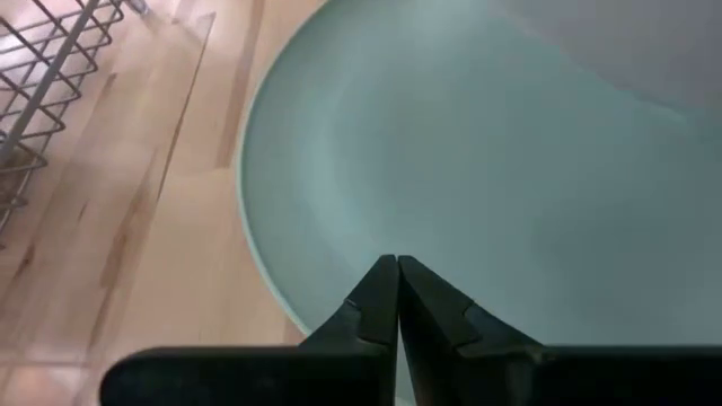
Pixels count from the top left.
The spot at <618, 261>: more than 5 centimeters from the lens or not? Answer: Yes.
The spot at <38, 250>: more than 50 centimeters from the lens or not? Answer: No.
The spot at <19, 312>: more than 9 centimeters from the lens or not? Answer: Yes.
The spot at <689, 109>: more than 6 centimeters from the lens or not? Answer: Yes.
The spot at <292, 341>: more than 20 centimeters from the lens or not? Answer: No.
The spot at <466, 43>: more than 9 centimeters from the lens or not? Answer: Yes.
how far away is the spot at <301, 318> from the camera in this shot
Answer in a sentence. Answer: The distance from the camera to the spot at <301, 318> comes out to 13.5 centimeters.
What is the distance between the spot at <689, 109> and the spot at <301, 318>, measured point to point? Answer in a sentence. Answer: From the spot at <689, 109> to the spot at <301, 318> it is 17.4 centimeters.
